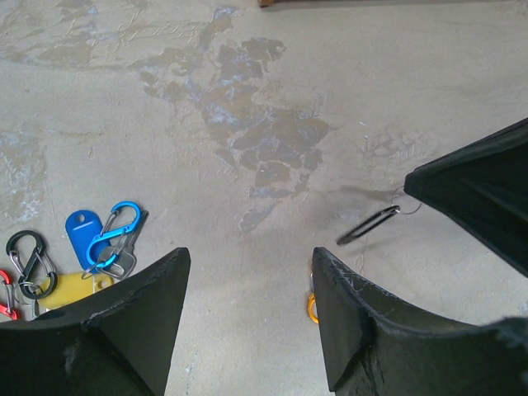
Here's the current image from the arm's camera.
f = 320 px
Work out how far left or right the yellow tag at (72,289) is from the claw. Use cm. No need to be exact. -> Roughly 13 cm left for the yellow tag at (72,289).
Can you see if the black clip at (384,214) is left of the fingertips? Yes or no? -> no
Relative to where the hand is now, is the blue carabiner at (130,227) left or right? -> left
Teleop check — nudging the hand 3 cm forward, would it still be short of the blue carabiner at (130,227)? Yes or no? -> yes
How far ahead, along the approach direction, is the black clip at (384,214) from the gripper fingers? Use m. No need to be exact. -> Roughly 0.09 m ahead of the tips.
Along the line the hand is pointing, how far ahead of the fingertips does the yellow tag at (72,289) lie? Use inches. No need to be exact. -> About 1 in, forward only.
